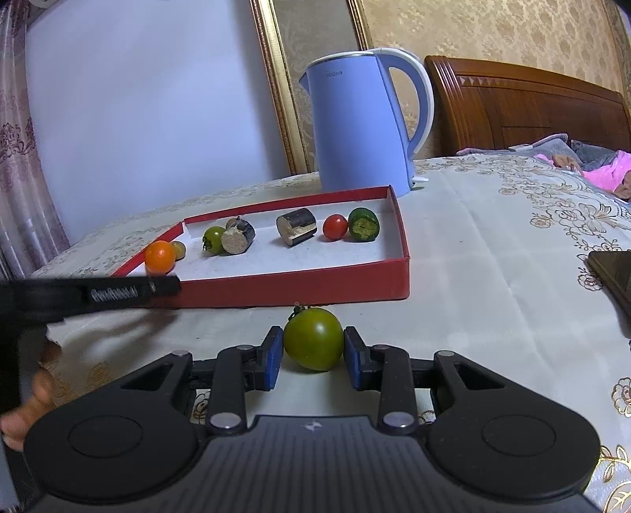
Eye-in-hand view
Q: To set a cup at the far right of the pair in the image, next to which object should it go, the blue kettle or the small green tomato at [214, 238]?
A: the blue kettle
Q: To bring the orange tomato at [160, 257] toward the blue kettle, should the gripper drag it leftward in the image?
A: no
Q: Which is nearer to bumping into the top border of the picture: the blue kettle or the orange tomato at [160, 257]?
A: the blue kettle
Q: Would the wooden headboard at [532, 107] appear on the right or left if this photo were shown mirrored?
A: left
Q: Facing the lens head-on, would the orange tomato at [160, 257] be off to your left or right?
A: right
